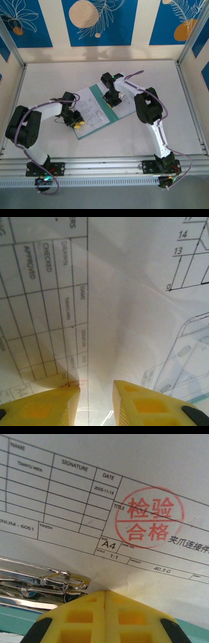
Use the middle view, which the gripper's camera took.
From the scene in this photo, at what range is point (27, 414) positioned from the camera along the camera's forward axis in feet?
0.201

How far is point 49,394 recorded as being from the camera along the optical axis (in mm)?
74

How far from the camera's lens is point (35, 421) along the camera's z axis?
0.057 meters

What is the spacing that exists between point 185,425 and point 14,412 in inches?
2.21

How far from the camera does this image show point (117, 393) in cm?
7.9

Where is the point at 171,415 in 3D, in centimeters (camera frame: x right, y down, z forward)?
(2.2, 3.1, 6.1)

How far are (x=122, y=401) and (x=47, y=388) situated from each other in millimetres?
43

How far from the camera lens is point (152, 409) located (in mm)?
73

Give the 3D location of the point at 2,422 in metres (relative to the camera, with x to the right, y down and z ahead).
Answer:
(-0.033, 0.032, 0.054)

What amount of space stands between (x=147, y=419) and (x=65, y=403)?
0.101ft

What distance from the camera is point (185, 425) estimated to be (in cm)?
5.6

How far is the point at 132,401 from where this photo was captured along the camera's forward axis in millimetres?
70

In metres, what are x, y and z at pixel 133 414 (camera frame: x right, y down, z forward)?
(0.010, 0.031, 0.060)

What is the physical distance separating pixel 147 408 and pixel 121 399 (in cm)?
1.2

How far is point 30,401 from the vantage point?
0.068 m

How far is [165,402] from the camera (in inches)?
2.73
